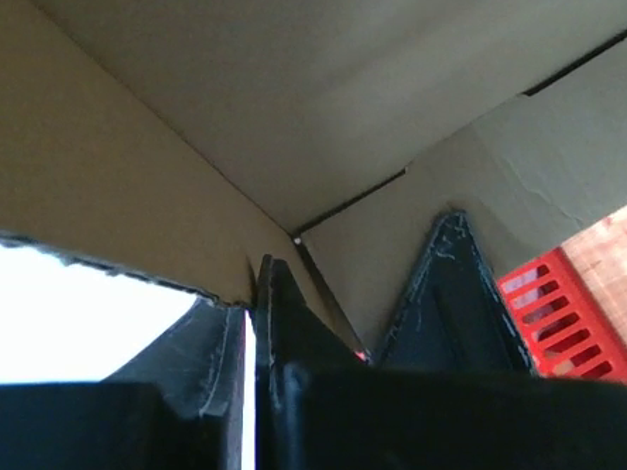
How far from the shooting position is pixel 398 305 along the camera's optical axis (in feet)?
0.83

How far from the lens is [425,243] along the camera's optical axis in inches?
10.00

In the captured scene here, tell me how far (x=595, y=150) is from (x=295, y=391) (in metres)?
0.25

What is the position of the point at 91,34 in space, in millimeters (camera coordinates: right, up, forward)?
(-43, 39, 111)

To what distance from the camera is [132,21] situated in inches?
4.49

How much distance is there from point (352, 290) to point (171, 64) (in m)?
0.14

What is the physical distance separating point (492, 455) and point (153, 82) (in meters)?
0.12

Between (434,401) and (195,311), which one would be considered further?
(195,311)

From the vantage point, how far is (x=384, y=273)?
0.828 ft

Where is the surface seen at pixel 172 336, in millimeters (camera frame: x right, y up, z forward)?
(-22, -16, 94)

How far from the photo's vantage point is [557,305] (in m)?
0.51

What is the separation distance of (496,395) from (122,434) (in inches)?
0.82

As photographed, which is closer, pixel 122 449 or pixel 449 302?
pixel 122 449

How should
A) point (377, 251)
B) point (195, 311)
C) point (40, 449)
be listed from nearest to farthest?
1. point (40, 449)
2. point (195, 311)
3. point (377, 251)

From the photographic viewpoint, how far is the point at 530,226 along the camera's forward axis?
258 mm

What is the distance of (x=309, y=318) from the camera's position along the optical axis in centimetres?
10.4

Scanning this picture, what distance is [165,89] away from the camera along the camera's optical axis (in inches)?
5.30

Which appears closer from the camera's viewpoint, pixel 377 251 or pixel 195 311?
pixel 195 311

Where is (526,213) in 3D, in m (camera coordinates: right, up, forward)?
(0.086, 0.009, 0.256)

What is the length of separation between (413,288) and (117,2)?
0.570ft

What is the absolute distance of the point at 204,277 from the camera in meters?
0.12

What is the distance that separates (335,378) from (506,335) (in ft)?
0.78

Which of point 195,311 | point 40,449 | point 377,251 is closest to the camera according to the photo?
point 40,449
